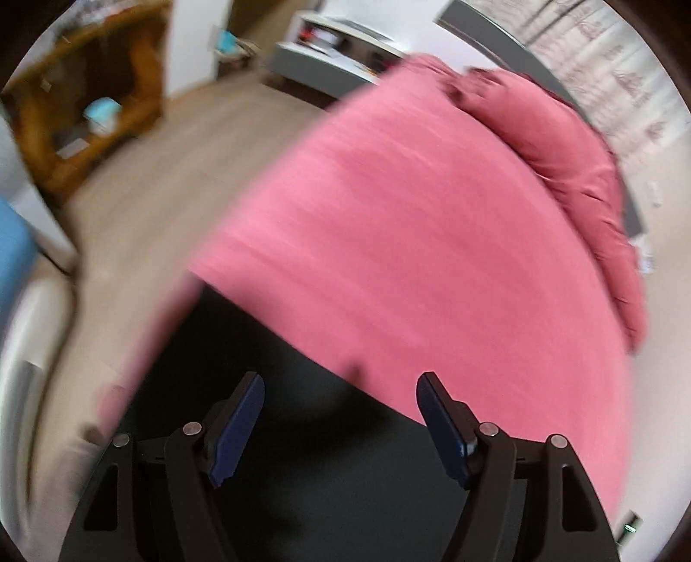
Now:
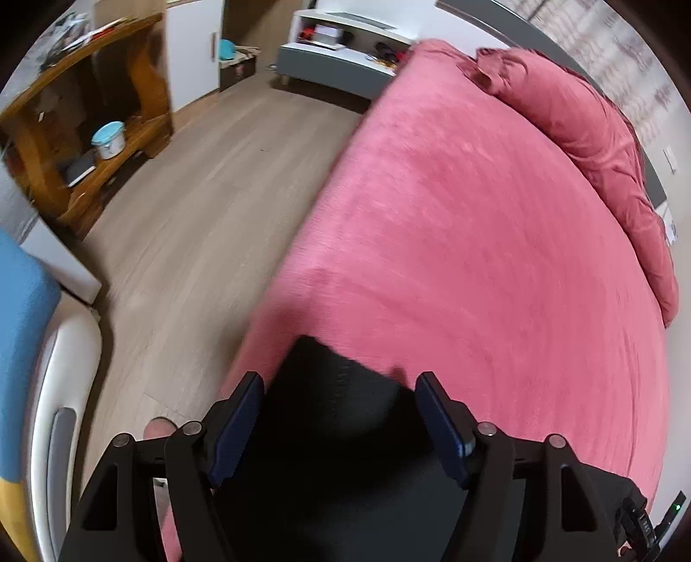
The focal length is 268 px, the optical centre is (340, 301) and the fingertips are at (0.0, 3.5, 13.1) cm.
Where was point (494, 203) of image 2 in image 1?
[420, 202]
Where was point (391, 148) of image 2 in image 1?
[326, 148]
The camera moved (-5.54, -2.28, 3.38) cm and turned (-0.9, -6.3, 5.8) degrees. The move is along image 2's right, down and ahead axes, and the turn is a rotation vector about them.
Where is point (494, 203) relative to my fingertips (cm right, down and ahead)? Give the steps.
Same point in image 1: (420, 202)
Lens distortion: too large to triangulate
Depth ≈ 23.7 cm
Right of the camera ≈ 16.3 cm
Down from the camera ≈ -10.5 cm
Offset = (right, down, depth) - fingertips = (16.3, -10.5, 23.7) - (0.0, 3.5, 13.1) = (16.3, -14.0, 10.6) cm
Between the fingers? no
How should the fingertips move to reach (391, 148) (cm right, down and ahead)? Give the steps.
Same point in image 1: (326, 148)
Lens distortion: too large to triangulate
Depth ≈ 23.8 cm
Right of the camera ≈ 5.2 cm
Down from the camera ≈ -15.7 cm
Offset = (right, down, depth) - fingertips = (5.2, -15.7, 23.8) - (0.0, 3.5, 13.1) = (5.2, -19.2, 10.7) cm
Between the fingers? no
